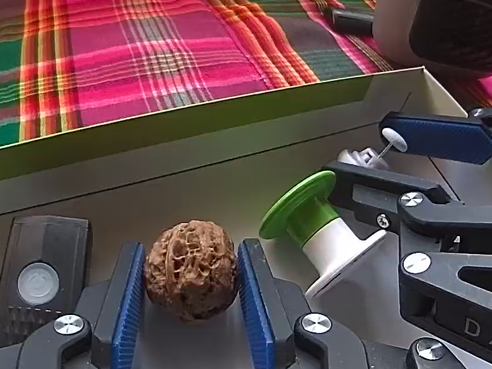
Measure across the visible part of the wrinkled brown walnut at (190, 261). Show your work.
Physical size ≈ 3.0 cm
Edges: (190, 220), (190, 322)
Size in pixels = 322 − 220 = 102 px
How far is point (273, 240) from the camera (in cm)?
13.5
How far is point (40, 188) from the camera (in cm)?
13.1
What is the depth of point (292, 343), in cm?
7.1
